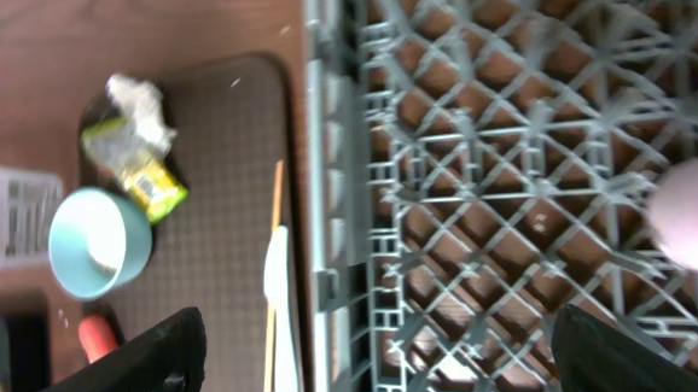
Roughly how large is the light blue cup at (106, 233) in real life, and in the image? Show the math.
True size ≈ 12.1 cm
Opposite edges: (52, 262), (143, 215)
Size in pixels = √((143 − 52)² + (262 − 215)²) = 102 px
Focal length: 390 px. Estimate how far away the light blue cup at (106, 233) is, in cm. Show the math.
Distance from the camera = focal length × true size / size in pixels = 390 × 12.1 / 102 = 46.3 cm
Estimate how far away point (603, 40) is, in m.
0.31
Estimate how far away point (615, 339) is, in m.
0.08
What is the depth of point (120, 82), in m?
0.46
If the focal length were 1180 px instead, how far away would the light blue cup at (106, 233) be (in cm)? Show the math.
Distance from the camera = focal length × true size / size in pixels = 1180 × 12.1 / 102 = 140.0 cm
